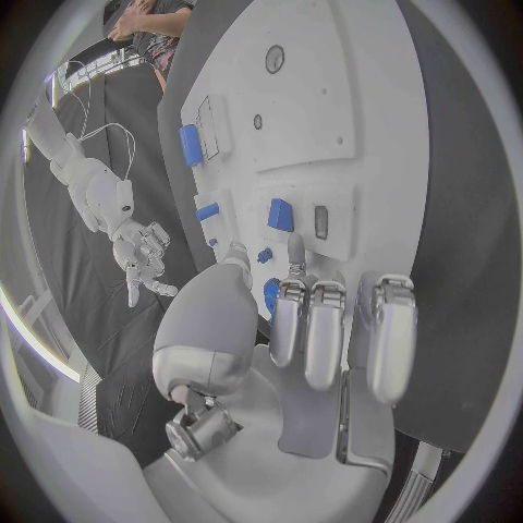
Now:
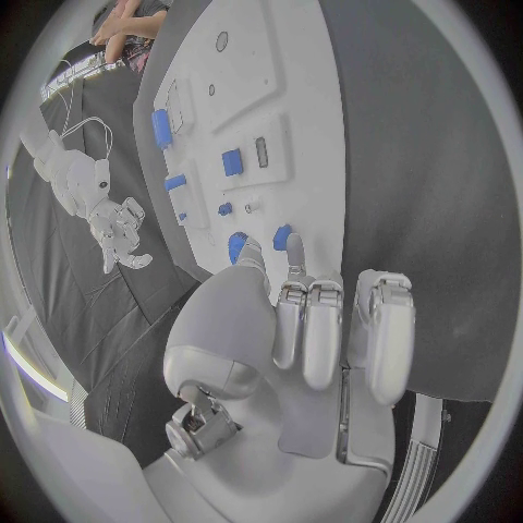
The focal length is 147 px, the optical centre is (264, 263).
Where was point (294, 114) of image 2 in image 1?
[367, 191]
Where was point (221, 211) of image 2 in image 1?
[261, 259]
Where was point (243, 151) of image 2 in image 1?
[296, 211]
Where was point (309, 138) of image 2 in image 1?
[380, 226]
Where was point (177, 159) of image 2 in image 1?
[208, 183]
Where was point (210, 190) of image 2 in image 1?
[248, 228]
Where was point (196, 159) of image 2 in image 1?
[232, 191]
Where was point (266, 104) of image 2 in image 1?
[332, 163]
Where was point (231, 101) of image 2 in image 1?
[286, 146]
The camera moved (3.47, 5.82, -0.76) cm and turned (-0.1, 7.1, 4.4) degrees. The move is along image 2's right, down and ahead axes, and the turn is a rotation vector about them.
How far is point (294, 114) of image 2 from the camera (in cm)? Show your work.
Same point in image 1: (367, 191)
Lens distortion: too large to triangulate
Depth: about 10.5 cm
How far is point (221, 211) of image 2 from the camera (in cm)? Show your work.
Same point in image 1: (261, 259)
Lens distortion: too large to triangulate
Depth: about 20.8 cm
